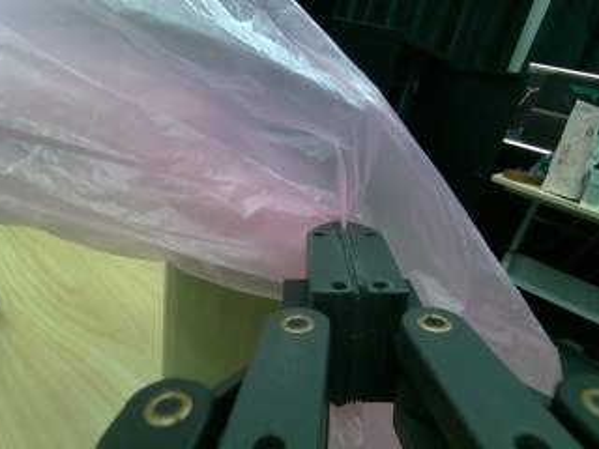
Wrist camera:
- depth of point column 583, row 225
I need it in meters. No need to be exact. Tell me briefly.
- The camera is separated from point column 583, row 225 by 1.78 meters.
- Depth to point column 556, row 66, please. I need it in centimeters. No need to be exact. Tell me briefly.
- Point column 556, row 66 has a depth from the camera of 167 centimeters.
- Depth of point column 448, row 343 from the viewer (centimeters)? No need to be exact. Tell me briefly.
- Relative to the camera, point column 448, row 343 sits at a depth of 6 centimeters.
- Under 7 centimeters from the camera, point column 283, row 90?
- No
